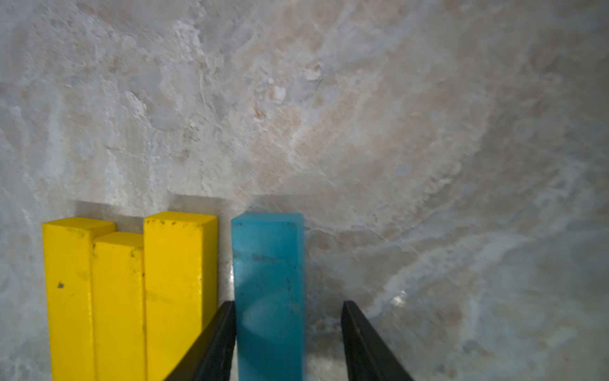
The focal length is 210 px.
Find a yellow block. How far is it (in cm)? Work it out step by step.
Location: (180, 236)
Opposite edges: (146, 296), (216, 296)
Apparent span = 216 − 146 = 70 px
Physical span ≈ 3.2 cm
Depth = focal length × physical span ÷ apparent span = 210 × 3.2 ÷ 70 = 9.6 cm
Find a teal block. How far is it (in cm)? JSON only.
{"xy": [267, 334], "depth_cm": 8.7}
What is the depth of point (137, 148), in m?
0.110
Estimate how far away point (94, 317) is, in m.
0.106
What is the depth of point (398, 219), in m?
0.090
